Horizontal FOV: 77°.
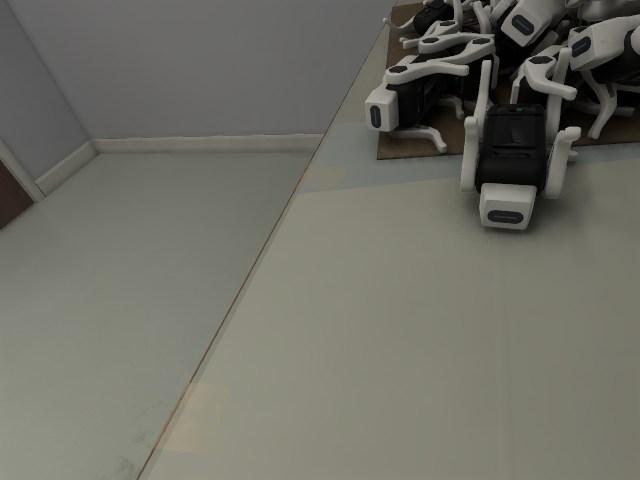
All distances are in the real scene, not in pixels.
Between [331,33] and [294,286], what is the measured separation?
157.7cm

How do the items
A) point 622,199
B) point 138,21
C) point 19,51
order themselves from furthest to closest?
point 19,51 → point 138,21 → point 622,199

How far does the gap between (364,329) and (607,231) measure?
228 millimetres

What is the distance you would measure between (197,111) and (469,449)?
216.7cm

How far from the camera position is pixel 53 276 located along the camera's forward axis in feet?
5.481

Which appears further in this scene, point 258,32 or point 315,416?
point 258,32

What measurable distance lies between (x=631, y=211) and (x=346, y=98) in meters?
0.426

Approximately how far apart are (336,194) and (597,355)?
281mm

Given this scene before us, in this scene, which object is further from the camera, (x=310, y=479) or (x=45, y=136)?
(x=45, y=136)

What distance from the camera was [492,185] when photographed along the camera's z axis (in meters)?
0.356

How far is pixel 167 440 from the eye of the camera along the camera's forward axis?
0.274 meters

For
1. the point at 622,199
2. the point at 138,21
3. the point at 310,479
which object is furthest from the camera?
the point at 138,21

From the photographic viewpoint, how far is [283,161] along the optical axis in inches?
80.63

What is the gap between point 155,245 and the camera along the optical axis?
1.706 m

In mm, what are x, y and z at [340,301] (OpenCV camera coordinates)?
(17, 52, 337)

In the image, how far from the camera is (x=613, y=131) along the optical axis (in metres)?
0.444

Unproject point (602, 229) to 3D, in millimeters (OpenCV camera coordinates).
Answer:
(245, -9, 346)

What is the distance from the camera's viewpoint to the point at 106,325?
4.617 ft

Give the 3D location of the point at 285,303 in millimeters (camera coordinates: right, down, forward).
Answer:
(-30, 55, 346)

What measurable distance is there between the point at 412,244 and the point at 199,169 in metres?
1.953

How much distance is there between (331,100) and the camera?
1857 mm

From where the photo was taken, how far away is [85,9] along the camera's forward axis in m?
1.891

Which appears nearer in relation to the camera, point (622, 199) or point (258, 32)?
point (622, 199)
